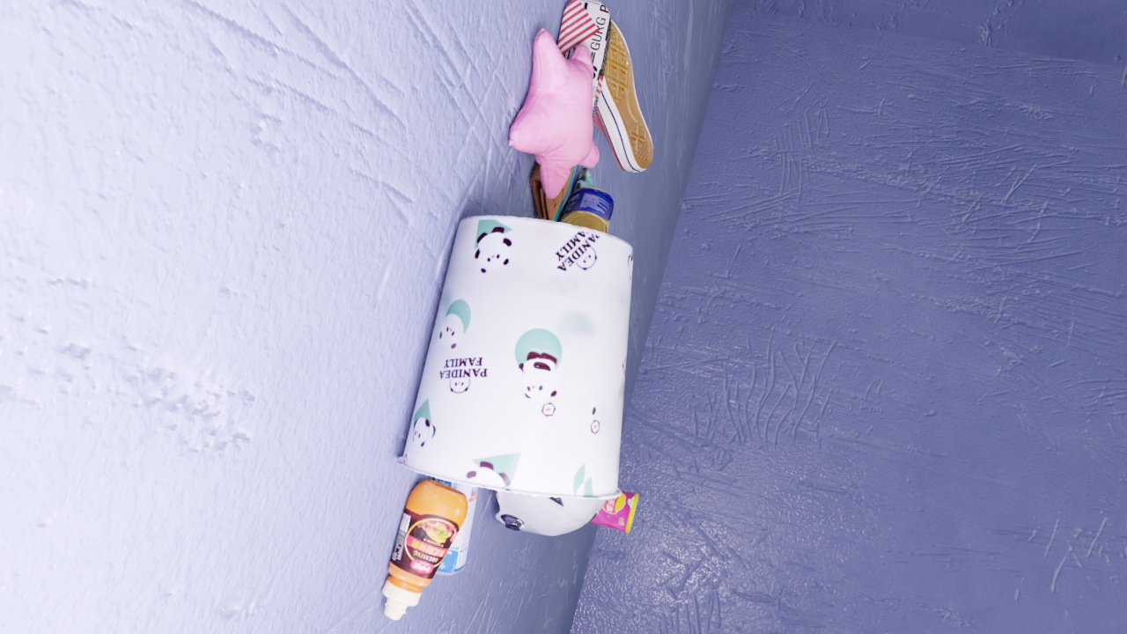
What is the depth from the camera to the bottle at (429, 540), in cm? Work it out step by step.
Edges: (450, 486), (385, 616)
Actual size across the view ≈ 15.7 cm
Size in the image = sqrt((450 - 385)^2 + (616 - 486)^2) = 145 px
Focal length ≈ 810 px
Depth = focal length * actual size / size in the image = 810 * 15.7 / 145 = 87.7 cm
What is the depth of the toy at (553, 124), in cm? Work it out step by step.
Edges: (543, 28), (555, 198)
Actual size across the view ≈ 20.4 cm
Size in the image = sqrt((555 - 543)^2 + (198 - 28)^2) = 170 px
Depth = focal length * actual size / size in the image = 810 * 20.4 / 170 = 97.2 cm
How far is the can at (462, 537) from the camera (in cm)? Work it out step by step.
Edges: (460, 483), (454, 574)
Actual size across the view ≈ 10.9 cm
Size in the image = sqrt((460 - 454)^2 + (574 - 483)^2) = 91 px
Depth = focal length * actual size / size in the image = 810 * 10.9 / 91 = 97.0 cm
